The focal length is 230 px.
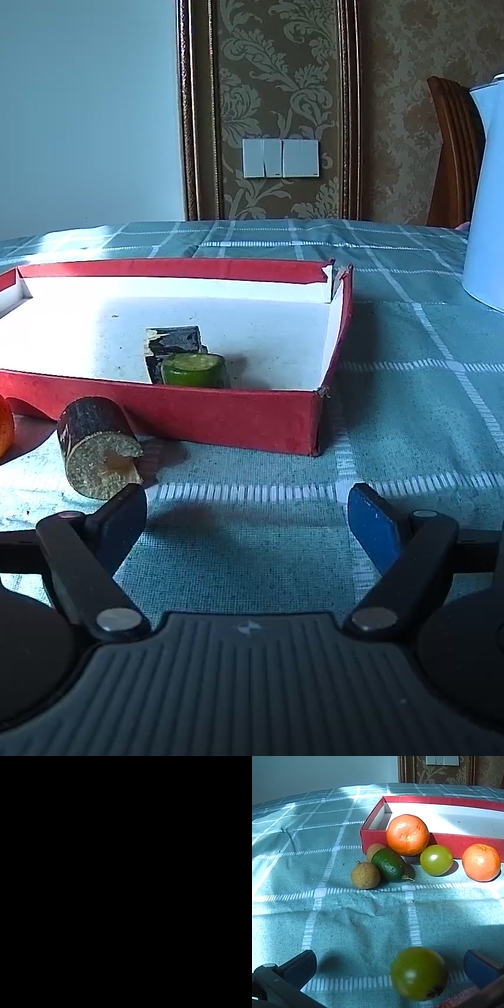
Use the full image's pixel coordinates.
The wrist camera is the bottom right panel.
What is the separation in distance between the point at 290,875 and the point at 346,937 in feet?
0.438

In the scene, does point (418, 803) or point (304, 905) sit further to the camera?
point (418, 803)

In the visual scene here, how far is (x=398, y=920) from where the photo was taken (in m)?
0.186

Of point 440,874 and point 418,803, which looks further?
point 418,803

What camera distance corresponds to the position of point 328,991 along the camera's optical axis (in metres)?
0.136

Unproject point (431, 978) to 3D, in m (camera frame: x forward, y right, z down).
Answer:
(0.110, 0.028, 0.052)

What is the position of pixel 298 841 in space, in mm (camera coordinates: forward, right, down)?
(352, -133, -68)

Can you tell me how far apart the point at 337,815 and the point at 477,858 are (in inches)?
12.78

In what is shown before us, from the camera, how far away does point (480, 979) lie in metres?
0.106

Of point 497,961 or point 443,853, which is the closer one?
point 497,961

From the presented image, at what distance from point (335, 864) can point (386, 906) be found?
105mm

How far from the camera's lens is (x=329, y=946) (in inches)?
6.65

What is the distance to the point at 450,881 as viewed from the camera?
23.3 centimetres

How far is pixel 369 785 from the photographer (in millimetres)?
692

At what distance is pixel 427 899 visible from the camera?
0.681 ft

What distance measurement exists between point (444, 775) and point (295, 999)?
1.074 m

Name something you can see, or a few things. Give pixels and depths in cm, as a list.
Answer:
- red box (457, 839): 24.7 cm
- dark green fruit (388, 861): 22.4 cm
- pale green tomato (436, 859): 22.6 cm
- dark green tomato (418, 973): 11.2 cm

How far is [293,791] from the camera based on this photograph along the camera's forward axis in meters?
0.869
